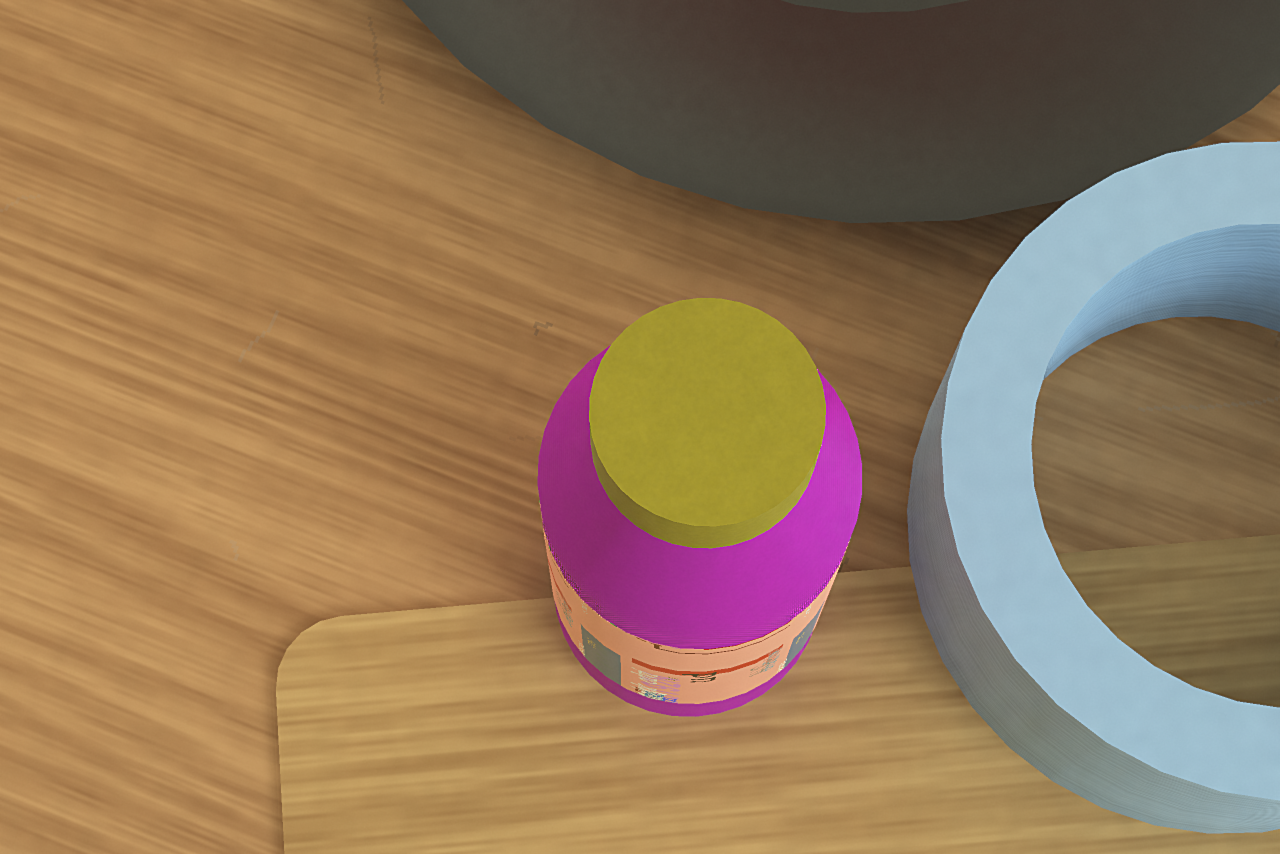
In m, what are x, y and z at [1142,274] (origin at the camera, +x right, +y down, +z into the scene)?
(0.081, -0.025, 0.399)

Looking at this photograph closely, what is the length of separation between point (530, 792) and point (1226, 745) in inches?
4.52

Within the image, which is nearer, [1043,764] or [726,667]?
[726,667]

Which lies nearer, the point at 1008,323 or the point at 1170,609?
the point at 1008,323

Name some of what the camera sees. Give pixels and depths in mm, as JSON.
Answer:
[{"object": "bottle", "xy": [696, 506], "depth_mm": 311}]

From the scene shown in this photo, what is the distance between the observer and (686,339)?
0.316 meters

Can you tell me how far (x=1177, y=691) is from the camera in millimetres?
368

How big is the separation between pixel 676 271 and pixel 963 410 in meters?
0.076

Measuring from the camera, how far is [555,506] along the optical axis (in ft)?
1.119

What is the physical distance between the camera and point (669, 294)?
436mm

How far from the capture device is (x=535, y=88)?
1.400 ft

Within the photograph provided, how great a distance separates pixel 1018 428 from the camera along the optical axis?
0.379m

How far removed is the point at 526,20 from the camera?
433 millimetres

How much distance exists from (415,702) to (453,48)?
11.2cm

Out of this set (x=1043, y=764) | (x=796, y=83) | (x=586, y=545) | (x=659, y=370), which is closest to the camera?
(x=659, y=370)

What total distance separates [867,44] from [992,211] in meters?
0.042

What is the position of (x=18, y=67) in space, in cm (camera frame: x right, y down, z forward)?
(-11.2, -6.5, 44.6)

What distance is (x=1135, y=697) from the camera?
0.368m
